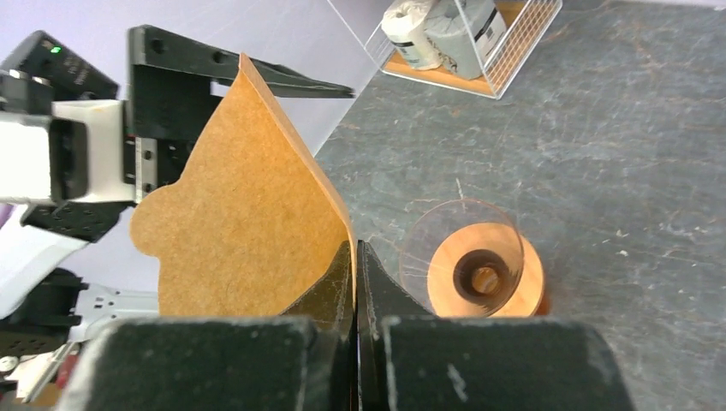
Operator: Could you estimate how far the point at (595, 63) is from the camera? Round it. Tell me briefly.
Robot: 22 in.
Operator: what is distance between the point at (595, 63) and the point at (675, 199)
Round it. Tell me briefly.
Robot: Just about 9 in.
Operator: how far away is the point at (490, 294) from the camera in this shot
Round it. Tell me briefly.
Robot: Close to 15 in.
Operator: Find the depth of the point at (675, 199). Round it. Tell me briefly.
Robot: 17 in, roughly.
Operator: Straight-line distance, the point at (490, 294) to the point at (287, 372)? Round it. Tell me briefly.
Robot: Straight line: 15 in.
Operator: Which object lies further away from the lens, the point at (670, 234) or the point at (667, 27)? Answer in a sentence.
Robot: The point at (667, 27) lies farther out.
Operator: closer one? the point at (287, 372) / the point at (405, 257)
Answer in a sentence.
Robot: The point at (287, 372) is the nearer one.
